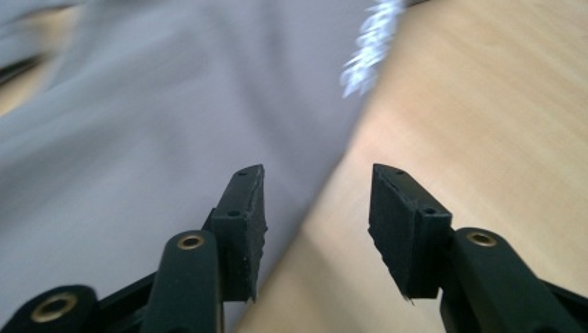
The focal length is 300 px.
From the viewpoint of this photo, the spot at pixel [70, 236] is 15 cm away.
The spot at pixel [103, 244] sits 15 cm from the camera.
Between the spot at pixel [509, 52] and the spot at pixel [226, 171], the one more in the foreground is the spot at pixel [226, 171].
